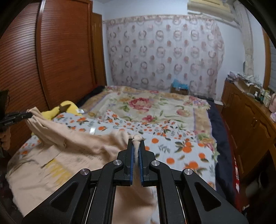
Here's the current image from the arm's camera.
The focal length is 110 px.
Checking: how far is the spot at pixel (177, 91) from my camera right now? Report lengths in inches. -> Maybe 65.4 inches.
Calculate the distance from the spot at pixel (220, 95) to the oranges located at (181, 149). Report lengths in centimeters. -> It comes to 205.3 centimeters.
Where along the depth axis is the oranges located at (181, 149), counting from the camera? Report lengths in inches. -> 10.5 inches, roughly.
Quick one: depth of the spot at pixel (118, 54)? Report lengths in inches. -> Maybe 76.2 inches.
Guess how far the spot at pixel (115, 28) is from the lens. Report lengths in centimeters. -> Depth: 163.7 centimeters.
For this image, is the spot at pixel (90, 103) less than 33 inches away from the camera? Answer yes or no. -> no
